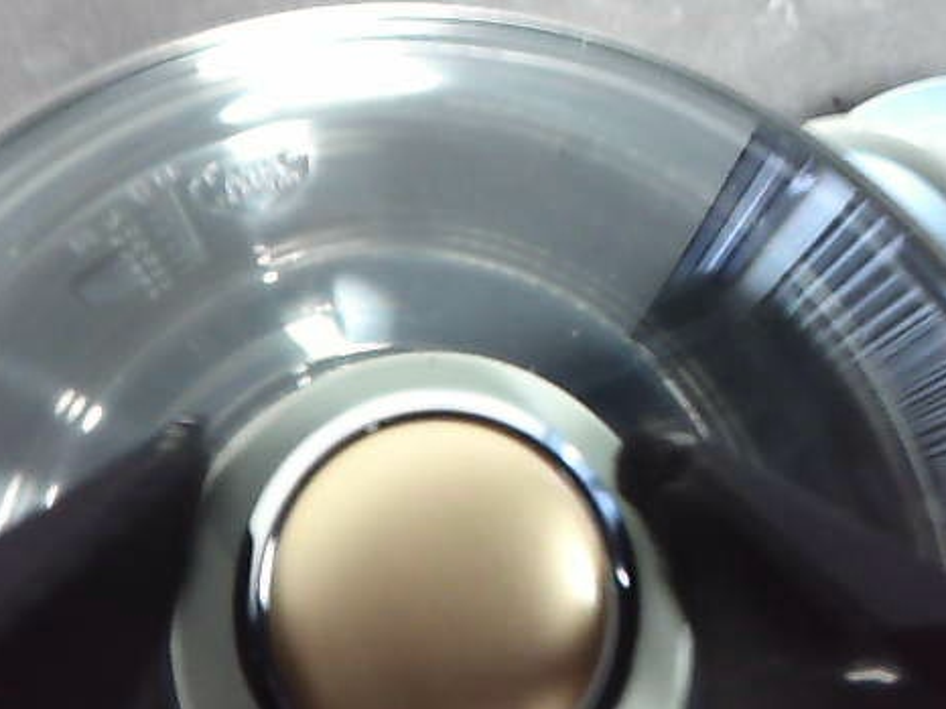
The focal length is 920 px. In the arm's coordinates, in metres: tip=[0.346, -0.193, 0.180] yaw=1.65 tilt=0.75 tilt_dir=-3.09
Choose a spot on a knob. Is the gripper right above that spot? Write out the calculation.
Knob: pixel (435, 586)
Going straight down, the gripper lands at: (424, 445)
Offset right in the picture ≈ 0.000 m
Offset up in the picture ≈ -0.020 m
Picture right, in the arm's axes = (cos(yaw), sin(yaw)) = (cos(1.65), sin(1.65)) = (-0.079, 0.997)
Picture up, in the arm's axes = (-sin(yaw), cos(yaw)) = (-0.997, -0.079)
Move = offset right × picture right + offset up × picture up = 0.000 × (-0.079, 0.997) + (-0.020) × (-0.997, -0.079) = (0.020, 0.002) m
Target = tip + move = (0.346, -0.193) + (0.020, 0.002) = (0.366, -0.191) m
Length of the move = √(0.020² + 0.002²) = 0.02010 m
Lined up (within 0.02 m)? 0.02010 ≥ 0.02, so no
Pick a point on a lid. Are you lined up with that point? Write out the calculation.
Lid: pixel (372, 238)
Going straight down, the gripper lands at: (424, 445)
Offset right in the picture ≈ -0.011 m
Offset up in the picture ≈ 0.066 m
Picture right, in the arm's axes = (cos(yaw), sin(yaw)) = (cos(1.65), sin(1.65)) = (-0.079, 0.997)
Picture up, in the arm's axes = (-sin(yaw), cos(yaw)) = (-0.997, -0.079)
Move = offset right × picture right + offset up × picture up = -0.011 × (-0.079, 0.997) + 0.066 × (-0.997, -0.079) = (-0.065, -0.016) m
Target = tip + move = (0.346, -0.193) + (-0.065, -0.016) = (0.281, -0.209) m
Length of the move = √((-0.065)² + (-0.016)²) = 0.067 m
Lined up (within 0.02 m)? 0.067 ≥ 0.02, so no
